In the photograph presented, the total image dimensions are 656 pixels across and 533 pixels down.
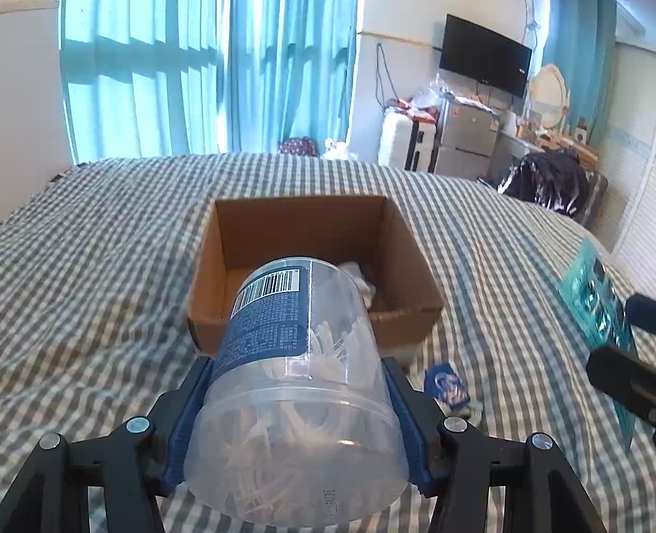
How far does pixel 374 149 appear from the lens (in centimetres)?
223.3

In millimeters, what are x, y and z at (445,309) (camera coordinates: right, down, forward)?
(158, 56, 402)

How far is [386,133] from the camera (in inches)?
76.85

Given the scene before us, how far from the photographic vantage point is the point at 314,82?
6.751ft

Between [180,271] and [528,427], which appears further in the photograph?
[180,271]

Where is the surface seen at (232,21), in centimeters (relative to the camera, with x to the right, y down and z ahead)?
(-60.6, -172.9, 166.0)

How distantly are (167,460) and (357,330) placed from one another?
66 millimetres

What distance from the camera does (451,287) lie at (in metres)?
0.440

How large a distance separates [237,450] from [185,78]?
175.3 cm

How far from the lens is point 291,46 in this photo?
1.879m

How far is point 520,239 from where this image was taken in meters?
0.539

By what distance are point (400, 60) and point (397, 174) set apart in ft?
5.714

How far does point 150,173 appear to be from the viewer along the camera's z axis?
60.1cm

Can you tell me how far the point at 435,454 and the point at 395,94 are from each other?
2349 mm

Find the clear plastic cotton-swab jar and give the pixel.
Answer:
[302,393]

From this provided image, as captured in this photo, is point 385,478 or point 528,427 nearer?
point 385,478

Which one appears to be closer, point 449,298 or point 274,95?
point 449,298

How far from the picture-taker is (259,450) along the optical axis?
2.29 inches
